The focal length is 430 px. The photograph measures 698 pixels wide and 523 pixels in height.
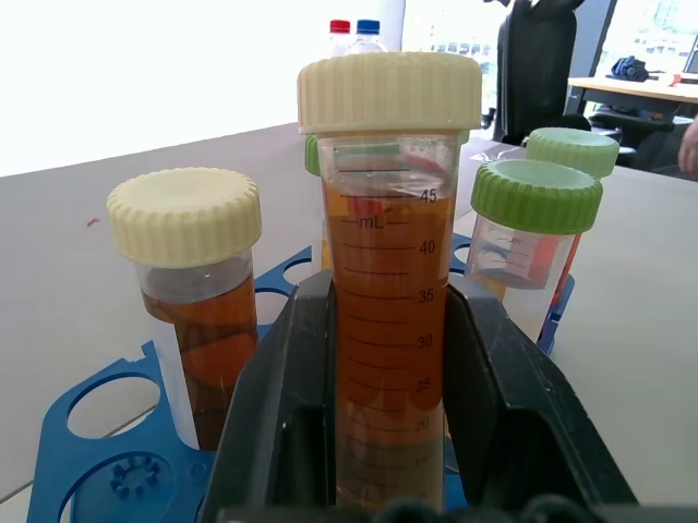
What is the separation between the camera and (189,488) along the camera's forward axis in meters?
0.120

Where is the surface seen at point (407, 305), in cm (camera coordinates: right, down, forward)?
(1.1, 0.8, 7.9)

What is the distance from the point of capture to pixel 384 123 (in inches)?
2.66

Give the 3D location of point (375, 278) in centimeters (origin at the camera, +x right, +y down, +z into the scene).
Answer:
(0.5, 0.3, 7.8)

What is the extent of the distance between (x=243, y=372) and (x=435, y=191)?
4.4 centimetres

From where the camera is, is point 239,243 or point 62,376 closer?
point 239,243

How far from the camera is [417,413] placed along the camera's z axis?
0.088 metres

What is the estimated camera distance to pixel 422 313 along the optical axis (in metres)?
0.080

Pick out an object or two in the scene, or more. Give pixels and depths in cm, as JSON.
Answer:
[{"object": "cream cap", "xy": [185, 223], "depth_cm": 9.4}]

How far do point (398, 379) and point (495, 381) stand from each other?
25 millimetres

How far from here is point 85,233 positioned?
360 millimetres

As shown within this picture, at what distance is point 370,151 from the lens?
0.235 ft

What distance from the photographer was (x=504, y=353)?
0.068 meters

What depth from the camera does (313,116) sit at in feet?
0.238

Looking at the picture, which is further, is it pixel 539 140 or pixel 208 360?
pixel 539 140

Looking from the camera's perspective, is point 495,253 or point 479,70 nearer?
point 479,70

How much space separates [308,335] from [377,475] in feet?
0.145
